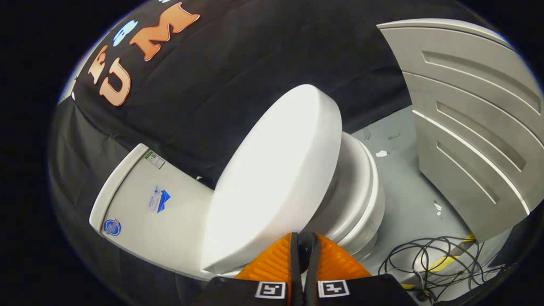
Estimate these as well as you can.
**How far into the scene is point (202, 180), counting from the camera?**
~1.241 meters.

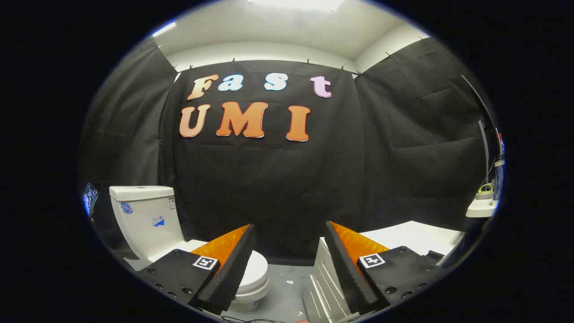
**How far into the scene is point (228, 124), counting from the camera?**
~1.052 meters.

